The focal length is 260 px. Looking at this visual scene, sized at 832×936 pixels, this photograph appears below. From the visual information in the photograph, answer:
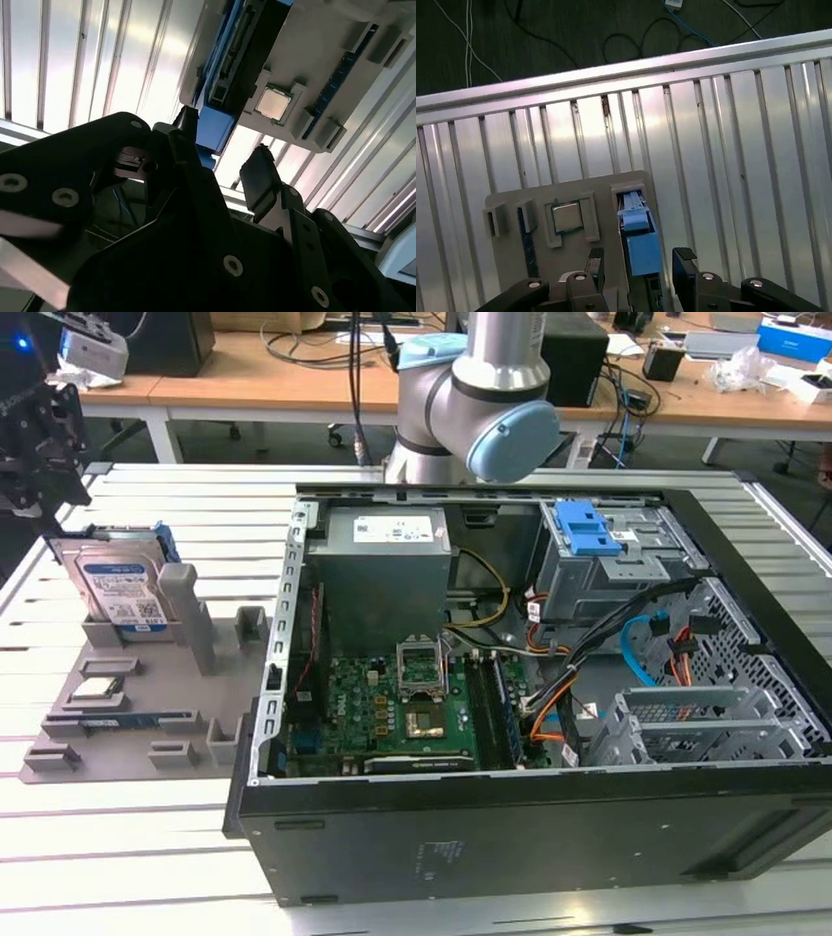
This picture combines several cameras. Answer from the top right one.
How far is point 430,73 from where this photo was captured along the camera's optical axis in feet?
3.826

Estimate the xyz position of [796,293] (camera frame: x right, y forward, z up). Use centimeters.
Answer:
(22.7, 33.3, -17.5)

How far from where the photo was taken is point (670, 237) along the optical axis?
33.1 centimetres

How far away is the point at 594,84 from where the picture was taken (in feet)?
1.110

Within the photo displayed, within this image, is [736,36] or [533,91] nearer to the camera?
[533,91]

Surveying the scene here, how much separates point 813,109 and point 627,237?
31.6 cm

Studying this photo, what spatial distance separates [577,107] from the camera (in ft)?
1.106

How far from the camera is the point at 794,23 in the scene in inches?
46.12

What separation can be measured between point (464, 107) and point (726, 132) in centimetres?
33.8

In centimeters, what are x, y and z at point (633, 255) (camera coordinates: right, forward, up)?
(0.7, 17.0, -6.4)

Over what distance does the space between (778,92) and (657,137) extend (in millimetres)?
168

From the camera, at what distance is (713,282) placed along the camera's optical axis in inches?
4.26

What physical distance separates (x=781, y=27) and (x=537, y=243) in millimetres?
1389

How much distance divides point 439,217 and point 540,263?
0.480 feet

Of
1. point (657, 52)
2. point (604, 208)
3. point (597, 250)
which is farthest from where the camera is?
point (657, 52)

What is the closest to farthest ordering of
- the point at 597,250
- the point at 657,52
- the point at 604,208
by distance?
the point at 597,250 → the point at 604,208 → the point at 657,52

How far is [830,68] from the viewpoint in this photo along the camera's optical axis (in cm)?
33.2

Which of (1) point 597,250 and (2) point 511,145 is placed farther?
(2) point 511,145

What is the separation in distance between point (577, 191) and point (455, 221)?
16.4 cm

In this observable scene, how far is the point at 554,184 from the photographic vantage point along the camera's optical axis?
322 millimetres

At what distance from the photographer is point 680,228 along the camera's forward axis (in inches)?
13.04

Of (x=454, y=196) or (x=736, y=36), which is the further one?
(x=736, y=36)

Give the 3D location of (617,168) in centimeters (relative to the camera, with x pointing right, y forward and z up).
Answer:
(-0.6, 33.1, -1.2)
